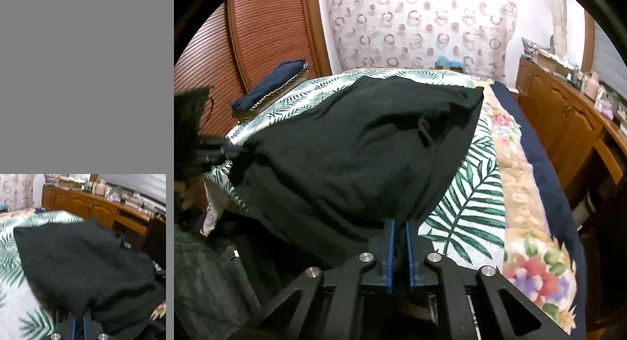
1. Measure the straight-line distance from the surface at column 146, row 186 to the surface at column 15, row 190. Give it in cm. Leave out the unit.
187.6
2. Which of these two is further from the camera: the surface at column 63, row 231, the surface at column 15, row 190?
surface at column 15, row 190
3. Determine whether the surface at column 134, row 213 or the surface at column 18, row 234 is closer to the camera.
surface at column 18, row 234
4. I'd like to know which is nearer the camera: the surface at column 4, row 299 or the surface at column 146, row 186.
surface at column 4, row 299
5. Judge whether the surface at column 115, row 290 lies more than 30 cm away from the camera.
no
